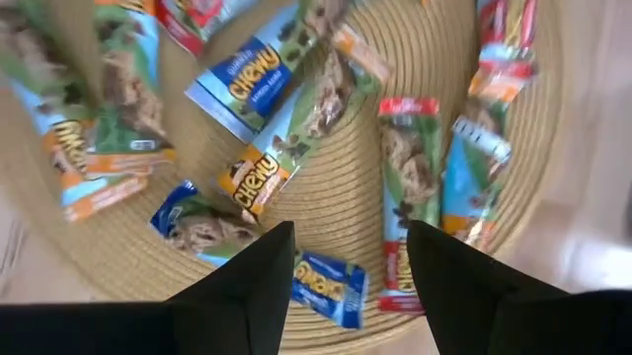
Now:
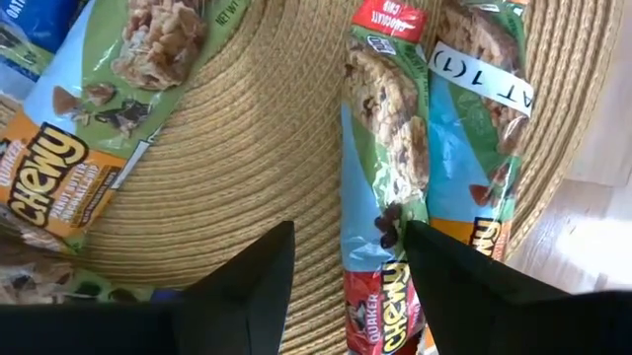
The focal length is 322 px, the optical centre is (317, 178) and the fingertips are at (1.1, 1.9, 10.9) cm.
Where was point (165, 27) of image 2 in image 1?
[328, 108]
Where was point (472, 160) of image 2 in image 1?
[471, 183]
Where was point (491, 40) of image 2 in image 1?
[488, 118]
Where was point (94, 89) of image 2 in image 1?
[288, 136]
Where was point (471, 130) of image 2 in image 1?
[473, 166]
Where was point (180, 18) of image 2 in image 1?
[335, 104]
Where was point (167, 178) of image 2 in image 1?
[305, 187]
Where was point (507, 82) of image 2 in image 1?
[498, 141]
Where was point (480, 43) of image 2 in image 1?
[482, 119]
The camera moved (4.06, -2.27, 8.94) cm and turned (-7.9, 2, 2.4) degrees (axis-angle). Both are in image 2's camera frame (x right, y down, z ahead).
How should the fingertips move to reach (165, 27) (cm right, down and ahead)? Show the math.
Match in image 1: (328, 108)
Lens distortion: small
With the camera's turn undone = (328, 108) rotated by (7.9, -2, -2.4) degrees = (313, 60)
Parallax in x = 313 − 165 = 148 px
Pixels from centre = 313 − 317 = -4 px
Depth = (focal length × move right − pixels from centre × move ahead) / parallax = (322 × 4.06 − (-4) × 8.94) / 148 = (1307.32 − (-35.76)) / 148 = 1343.08 / 148 = 9.1 cm
Right of the camera ≈ -4.4 cm
Down from the camera ≈ -4.4 cm
Offset = (right, down, depth) − fingertips = (-4.4, -4.4, 9.1) − (1.1, 1.9, 10.9) = (-5.5, -6.3, -1.8) cm
Between the fingers? no
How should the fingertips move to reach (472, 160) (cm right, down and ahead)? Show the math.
Match in image 1: (471, 183)
Lens distortion: small
With the camera's turn undone = (471, 183) rotated by (7.9, -2, -2.4) degrees = (458, 132)
Parallax in y = 132 − 160 = -28 px
Pixels from centre = 132 − 178 = -46 px
Depth = (focal length × move down − pixels from centre × move ahead) / parallax = (322 × (-2.27) − (-46) × 8.94) / (-28) = (-730.94 − (-411.24)) / (-28) = -319.7 / (-28) = 11.4 cm
Right of the camera = (x − centre x) × depth / focal length = (472 − 317) × 11.4 / 322 = 5.5 cm
Down from the camera = (y − centre y) × depth / focal length = (160 − 178) × 11.4 / 322 = -0.6 cm
Offset = (right, down, depth) − fingertips = (5.5, -0.6, 11.4) − (1.1, 1.9, 10.9) = (4.4, -2.5, 0.5) cm
Between the fingers? no
